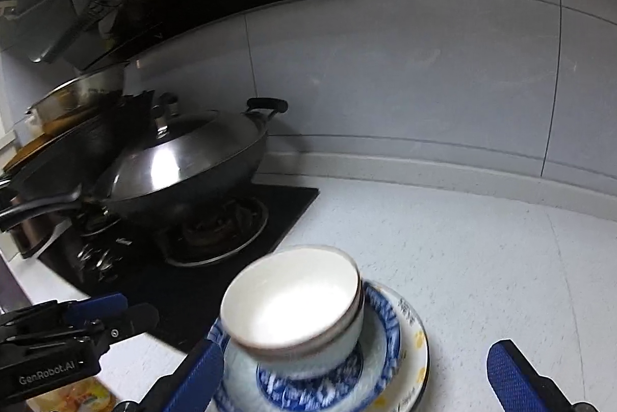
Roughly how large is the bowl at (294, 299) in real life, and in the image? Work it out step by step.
Actual size ≈ 11.1 cm
Opposite edges: (222, 326), (361, 283)
Apparent size = √((361 - 222)² + (326 - 283)²) = 145 px
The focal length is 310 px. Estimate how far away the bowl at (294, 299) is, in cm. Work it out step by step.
Distance = focal length · actual size / apparent size = 310 · 11.1 / 145 = 23.7 cm
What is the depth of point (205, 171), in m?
0.355
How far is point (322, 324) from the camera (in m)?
0.211
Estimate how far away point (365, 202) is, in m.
0.558
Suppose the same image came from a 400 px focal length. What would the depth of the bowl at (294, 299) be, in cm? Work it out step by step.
Distance = focal length · actual size / apparent size = 400 · 11.1 / 145 = 30.6 cm
